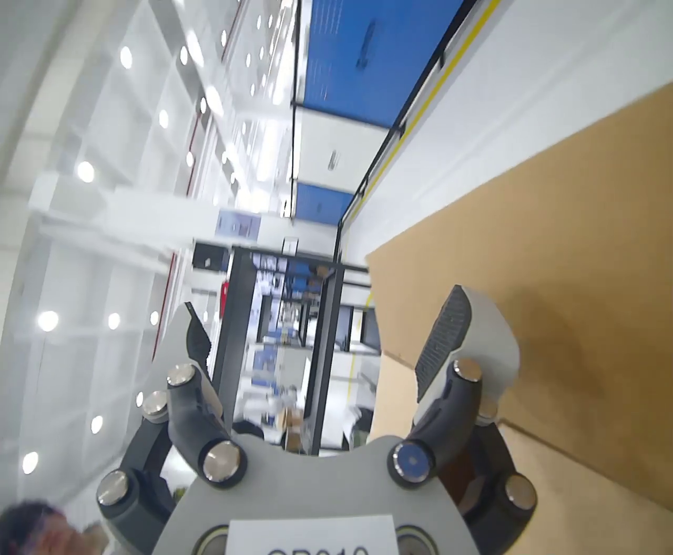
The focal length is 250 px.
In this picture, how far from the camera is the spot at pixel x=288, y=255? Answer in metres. 0.738
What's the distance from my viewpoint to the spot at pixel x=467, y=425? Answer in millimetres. 63
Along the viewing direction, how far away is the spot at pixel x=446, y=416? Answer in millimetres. 64
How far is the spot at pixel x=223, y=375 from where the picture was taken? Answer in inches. 29.3
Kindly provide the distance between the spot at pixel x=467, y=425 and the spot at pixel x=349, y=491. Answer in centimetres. 3.3
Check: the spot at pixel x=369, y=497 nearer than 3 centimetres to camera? Nope.
